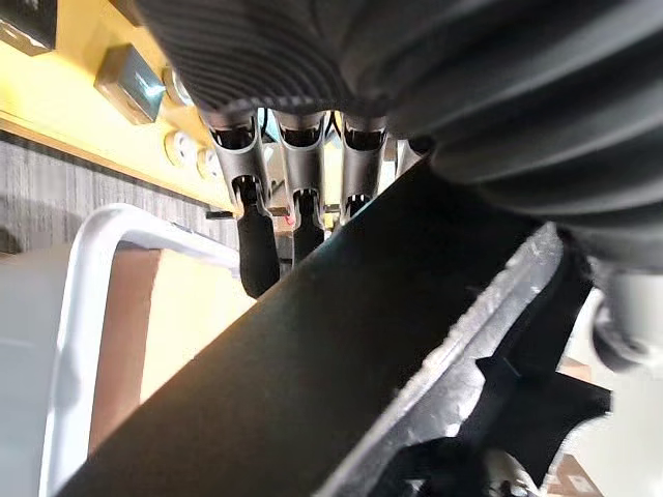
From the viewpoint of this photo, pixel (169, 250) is 351 millimeters away.
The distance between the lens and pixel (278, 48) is 63 millimeters.
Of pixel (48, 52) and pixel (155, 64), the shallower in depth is pixel (48, 52).
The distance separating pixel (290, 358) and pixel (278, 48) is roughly 65 millimeters.
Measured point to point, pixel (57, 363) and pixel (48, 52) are 553 millimeters apart.
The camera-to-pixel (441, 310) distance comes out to 70 millimeters.
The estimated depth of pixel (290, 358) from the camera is 70 millimeters.
